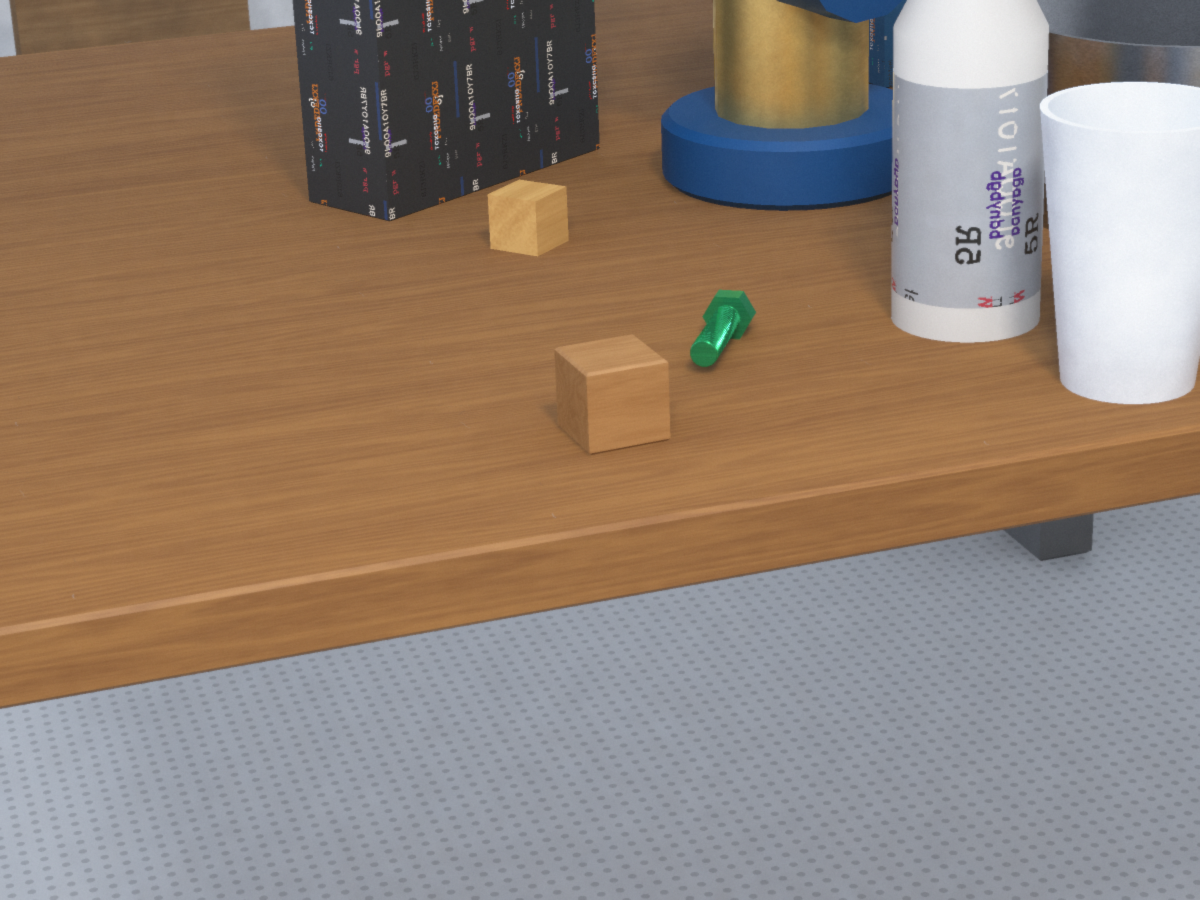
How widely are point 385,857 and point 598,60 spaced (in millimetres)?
808

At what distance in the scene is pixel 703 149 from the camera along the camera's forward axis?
4.099ft

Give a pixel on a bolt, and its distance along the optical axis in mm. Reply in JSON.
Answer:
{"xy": [721, 325], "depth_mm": 1053}

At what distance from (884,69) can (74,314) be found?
53.0 centimetres

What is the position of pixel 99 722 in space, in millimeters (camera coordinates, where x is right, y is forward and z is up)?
(-458, 2321, -250)

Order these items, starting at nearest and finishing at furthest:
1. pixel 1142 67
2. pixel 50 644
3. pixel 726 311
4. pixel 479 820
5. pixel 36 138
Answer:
pixel 50 644 < pixel 726 311 < pixel 1142 67 < pixel 36 138 < pixel 479 820

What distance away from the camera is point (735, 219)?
1236mm

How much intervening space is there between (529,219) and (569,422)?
0.760 ft

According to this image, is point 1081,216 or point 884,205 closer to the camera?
point 1081,216

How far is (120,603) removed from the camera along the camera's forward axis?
2.820 feet

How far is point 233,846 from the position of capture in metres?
2.111

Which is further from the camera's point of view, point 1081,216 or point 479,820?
point 479,820

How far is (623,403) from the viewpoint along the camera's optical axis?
3.156ft

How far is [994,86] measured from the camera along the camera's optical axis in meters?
1.023

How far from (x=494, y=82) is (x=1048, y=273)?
1.023ft

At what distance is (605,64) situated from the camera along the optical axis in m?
1.534

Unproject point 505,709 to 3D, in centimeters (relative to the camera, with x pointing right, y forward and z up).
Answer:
(-8.6, 231.6, -23.7)

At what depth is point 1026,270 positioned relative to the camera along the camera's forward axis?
106.2 cm
